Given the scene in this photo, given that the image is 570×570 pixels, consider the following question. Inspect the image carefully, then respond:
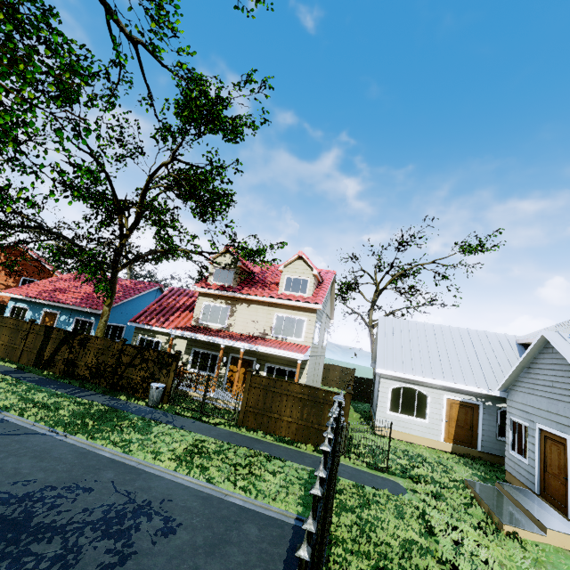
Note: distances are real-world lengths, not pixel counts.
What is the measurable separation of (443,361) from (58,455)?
16740mm

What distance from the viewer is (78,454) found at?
26.7 ft

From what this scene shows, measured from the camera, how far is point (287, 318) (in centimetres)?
1722

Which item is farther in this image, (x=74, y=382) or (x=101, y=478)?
(x=74, y=382)

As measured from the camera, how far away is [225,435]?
37.0ft

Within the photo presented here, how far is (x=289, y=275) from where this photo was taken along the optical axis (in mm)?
17750

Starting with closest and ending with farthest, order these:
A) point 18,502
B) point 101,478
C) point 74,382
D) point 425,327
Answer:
point 18,502 → point 101,478 → point 74,382 → point 425,327

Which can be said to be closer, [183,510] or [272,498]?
[183,510]

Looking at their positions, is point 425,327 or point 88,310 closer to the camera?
point 425,327

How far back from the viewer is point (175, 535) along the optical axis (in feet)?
18.8

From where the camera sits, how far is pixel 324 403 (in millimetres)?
11867

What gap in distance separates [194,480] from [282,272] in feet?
39.4

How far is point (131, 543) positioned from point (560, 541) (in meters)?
10.5

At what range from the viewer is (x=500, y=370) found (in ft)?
48.7

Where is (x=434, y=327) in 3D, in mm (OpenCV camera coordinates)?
(9356, 2653, 17875)

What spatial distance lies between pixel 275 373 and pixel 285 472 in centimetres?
760

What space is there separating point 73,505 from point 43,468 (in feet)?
6.29

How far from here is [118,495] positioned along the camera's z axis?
6.65 meters

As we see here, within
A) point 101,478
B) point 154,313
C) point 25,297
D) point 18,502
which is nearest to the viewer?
point 18,502

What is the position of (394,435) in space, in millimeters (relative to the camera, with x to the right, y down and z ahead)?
(5702, 7825, 14773)

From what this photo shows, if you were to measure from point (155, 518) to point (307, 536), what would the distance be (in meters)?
5.78

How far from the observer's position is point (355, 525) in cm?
690

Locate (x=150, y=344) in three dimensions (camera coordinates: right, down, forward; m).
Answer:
(-9.52, 4.18, 20.11)
